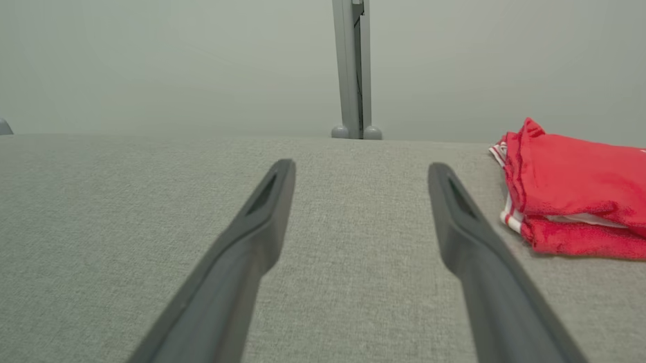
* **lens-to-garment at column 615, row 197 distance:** 8.9 inches
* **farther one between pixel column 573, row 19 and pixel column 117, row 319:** pixel column 573, row 19
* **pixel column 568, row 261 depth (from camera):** 8.9 inches
